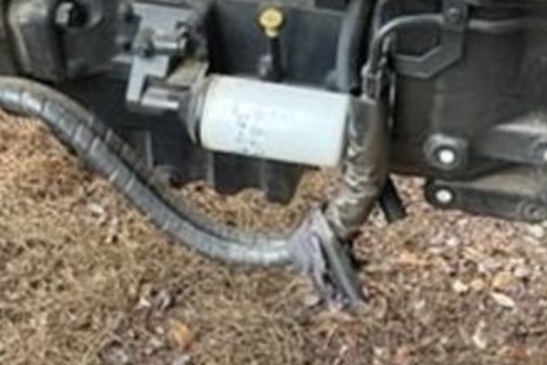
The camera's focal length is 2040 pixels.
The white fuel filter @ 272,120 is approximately 0.08 meters in width.
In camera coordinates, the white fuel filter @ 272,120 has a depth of 2.08 meters.
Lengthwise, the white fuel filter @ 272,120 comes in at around 0.15 meters.
